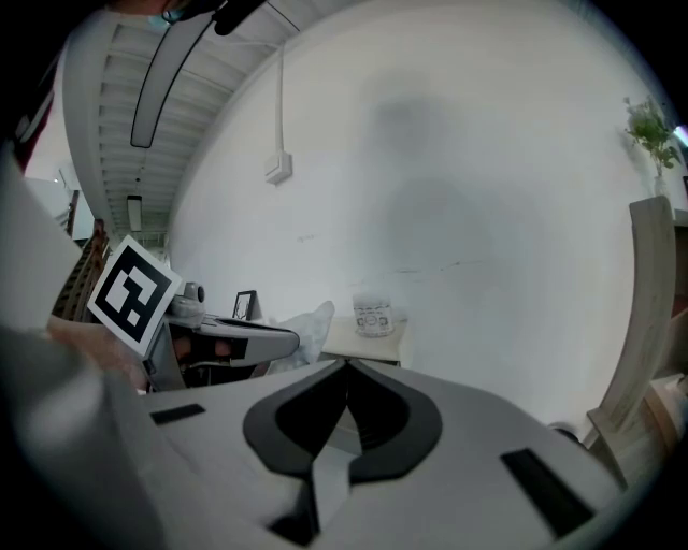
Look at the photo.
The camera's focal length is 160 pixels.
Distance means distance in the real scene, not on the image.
(1) distance the point at x=344, y=250 and the point at x=449, y=142
Roughly is fine. Don't use digits.
Solution: Thirty-five centimetres
(2) distance the point at x=338, y=190 and the point at x=218, y=245
Roughly is fine. Don't use digits.
Solution: Seventy-eight centimetres
(3) distance the point at x=367, y=168 and the point at x=370, y=280
Roughly is fine. Don't use digits.
Solution: Twenty-seven centimetres
(4) Find the depth of the point at x=344, y=250. Roughly is fine. Don't use digits.
Solution: Forty centimetres
(5) How far is the point at x=449, y=142 from me, looking through this camera? Roughly is fine. Don't use digits.
Solution: Twenty-five centimetres
(6) What's the distance to the point at x=367, y=168 from the camera position? Roughly is fine. Don't use digits.
Solution: Thirty-five centimetres
(7) Which is nearer to us in this shot, the point at x=363, y=318 or the point at x=370, y=280?
Solution: The point at x=363, y=318
